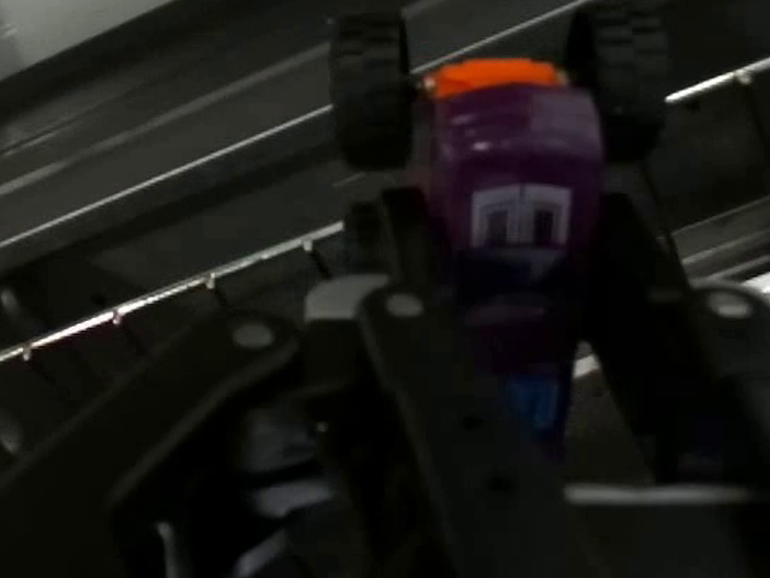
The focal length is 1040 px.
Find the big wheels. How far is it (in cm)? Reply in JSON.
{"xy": [369, 92], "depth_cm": 16.4}
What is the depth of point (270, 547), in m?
0.119
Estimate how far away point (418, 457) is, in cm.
9.4
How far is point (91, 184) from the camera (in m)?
0.273
